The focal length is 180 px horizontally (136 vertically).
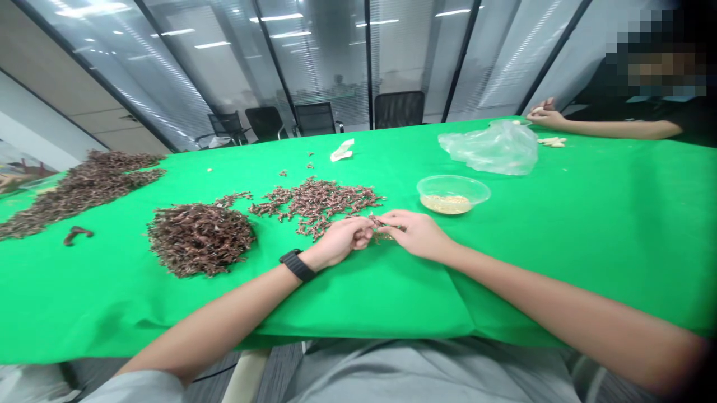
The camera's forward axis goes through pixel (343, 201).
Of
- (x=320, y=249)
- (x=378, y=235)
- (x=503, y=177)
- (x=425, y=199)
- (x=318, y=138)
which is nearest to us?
(x=320, y=249)

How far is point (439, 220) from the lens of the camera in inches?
15.06

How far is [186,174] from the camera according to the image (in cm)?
79.7

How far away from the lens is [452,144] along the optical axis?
21.23 inches

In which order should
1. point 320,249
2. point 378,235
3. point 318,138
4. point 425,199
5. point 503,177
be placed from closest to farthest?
point 320,249, point 378,235, point 425,199, point 503,177, point 318,138

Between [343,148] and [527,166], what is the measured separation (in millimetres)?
596

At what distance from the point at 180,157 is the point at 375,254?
1321 millimetres

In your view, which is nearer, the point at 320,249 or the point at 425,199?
the point at 320,249

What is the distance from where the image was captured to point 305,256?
0.906 feet

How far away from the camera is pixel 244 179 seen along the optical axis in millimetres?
679

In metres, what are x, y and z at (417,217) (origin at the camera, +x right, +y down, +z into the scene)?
(0.118, 0.035, 0.283)

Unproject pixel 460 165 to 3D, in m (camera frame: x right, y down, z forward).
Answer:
(0.387, -0.159, 0.588)

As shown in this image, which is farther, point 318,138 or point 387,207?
point 318,138

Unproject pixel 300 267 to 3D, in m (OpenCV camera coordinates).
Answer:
(-0.066, 0.134, 0.266)

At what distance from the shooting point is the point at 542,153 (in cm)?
59.8

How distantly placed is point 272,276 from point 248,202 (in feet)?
1.205

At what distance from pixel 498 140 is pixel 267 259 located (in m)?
0.667

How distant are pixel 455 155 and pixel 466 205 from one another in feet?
0.881

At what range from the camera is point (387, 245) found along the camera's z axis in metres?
0.344

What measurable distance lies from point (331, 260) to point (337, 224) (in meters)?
0.079

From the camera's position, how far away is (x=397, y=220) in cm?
30.2

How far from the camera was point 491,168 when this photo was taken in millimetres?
524
